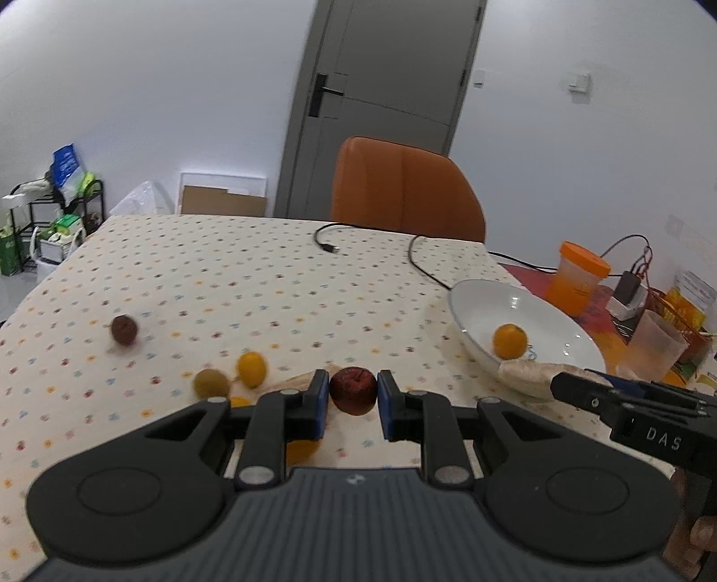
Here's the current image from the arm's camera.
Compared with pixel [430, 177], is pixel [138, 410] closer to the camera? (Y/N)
Y
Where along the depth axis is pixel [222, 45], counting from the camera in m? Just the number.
1.168
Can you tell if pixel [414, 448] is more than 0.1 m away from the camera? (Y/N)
Y
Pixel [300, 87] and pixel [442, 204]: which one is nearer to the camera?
pixel [442, 204]
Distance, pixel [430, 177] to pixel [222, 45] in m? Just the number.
1.298
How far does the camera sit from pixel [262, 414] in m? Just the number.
0.086
